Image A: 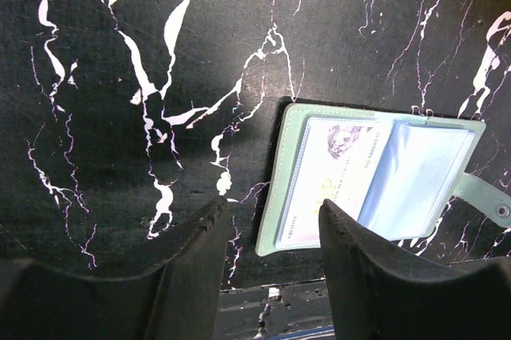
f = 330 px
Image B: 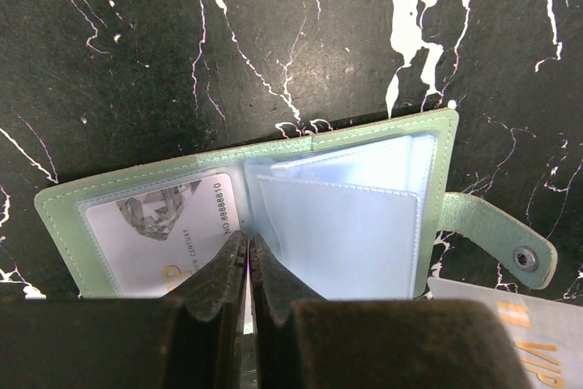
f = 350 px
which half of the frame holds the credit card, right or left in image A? Right
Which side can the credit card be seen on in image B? Left
